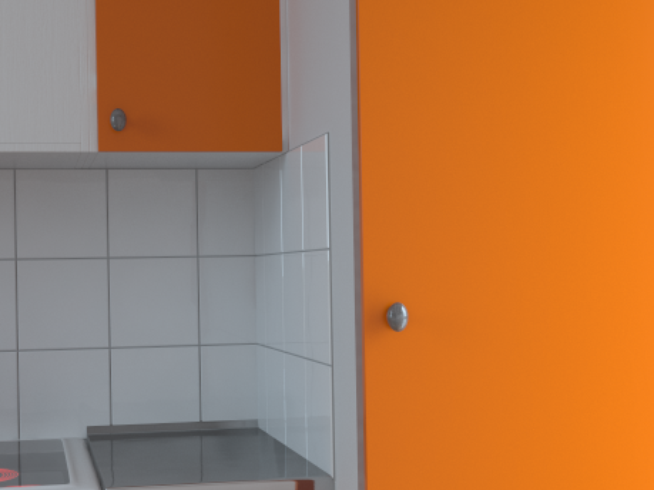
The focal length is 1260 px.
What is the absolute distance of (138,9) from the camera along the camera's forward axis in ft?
7.44

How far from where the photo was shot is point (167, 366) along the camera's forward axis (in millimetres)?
2623

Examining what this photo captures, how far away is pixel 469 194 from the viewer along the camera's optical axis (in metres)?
1.79

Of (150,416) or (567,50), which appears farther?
(150,416)

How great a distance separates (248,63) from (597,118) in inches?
29.0

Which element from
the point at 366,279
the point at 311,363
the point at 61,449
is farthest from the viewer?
the point at 61,449

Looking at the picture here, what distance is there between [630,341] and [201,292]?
1.08 meters

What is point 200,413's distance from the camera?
2.64 m

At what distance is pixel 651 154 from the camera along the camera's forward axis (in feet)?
6.02

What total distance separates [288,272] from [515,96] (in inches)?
26.5

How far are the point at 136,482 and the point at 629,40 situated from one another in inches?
39.4

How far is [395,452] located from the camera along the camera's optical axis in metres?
1.77

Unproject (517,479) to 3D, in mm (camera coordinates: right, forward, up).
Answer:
(270, 1794, -332)

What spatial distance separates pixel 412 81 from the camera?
70.3 inches

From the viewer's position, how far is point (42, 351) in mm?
2566

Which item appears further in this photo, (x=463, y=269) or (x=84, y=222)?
(x=84, y=222)

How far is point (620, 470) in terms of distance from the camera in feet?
5.96

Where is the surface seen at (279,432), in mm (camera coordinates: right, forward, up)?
(-91, 2425, -361)

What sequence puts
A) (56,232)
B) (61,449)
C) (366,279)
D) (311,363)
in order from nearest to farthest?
(366,279) → (311,363) → (61,449) → (56,232)

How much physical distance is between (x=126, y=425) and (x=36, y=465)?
433 millimetres

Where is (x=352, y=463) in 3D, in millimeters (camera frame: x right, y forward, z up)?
(39, 1901, -330)

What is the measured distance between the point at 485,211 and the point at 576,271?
16 cm
